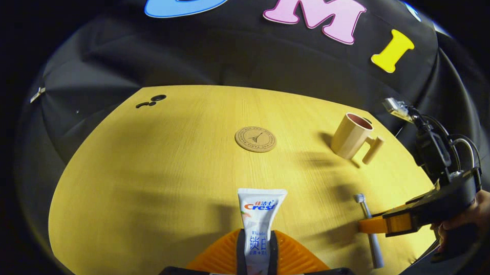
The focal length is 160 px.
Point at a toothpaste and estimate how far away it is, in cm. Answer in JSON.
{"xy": [261, 201], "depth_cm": 12.9}
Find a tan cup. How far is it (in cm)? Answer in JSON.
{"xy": [354, 132], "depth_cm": 28.4}
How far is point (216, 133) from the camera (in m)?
0.321
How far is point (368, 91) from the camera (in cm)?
58.3
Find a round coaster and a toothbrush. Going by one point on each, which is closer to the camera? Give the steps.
Round coaster: at (254, 138), depth ≈ 32.8 cm
Toothbrush: at (359, 197), depth ≈ 24.9 cm
Comparison: 24.9 < 32.8
Closer: toothbrush
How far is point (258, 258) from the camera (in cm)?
10.0
